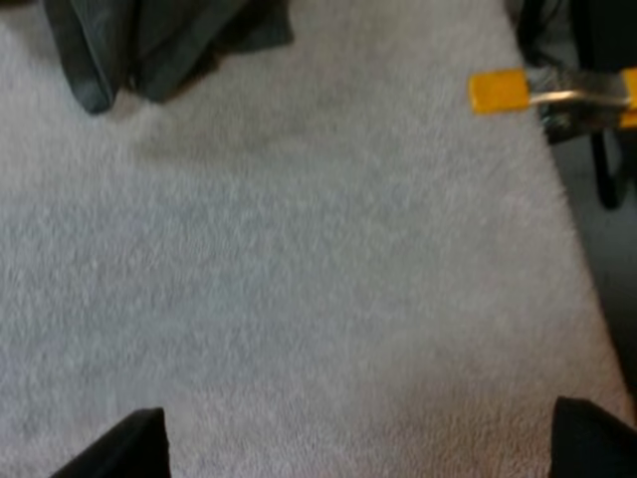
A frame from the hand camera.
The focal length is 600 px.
Question: Estimate the camera's range to the spot at pixel [296, 362]. [centimeters] A rough figure will do. Format: JSON
Answer: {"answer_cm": 30}

Question: What depth would a depth sensor at the camera report for the spot at pixel [340, 421], in centimeters? A rough figure will do. Format: JSON
Answer: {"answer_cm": 30}

Question: what is distance of the spot at pixel [246, 156] to the camera
[centimeters] A rough figure will do. Format: JSON
Answer: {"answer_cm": 33}

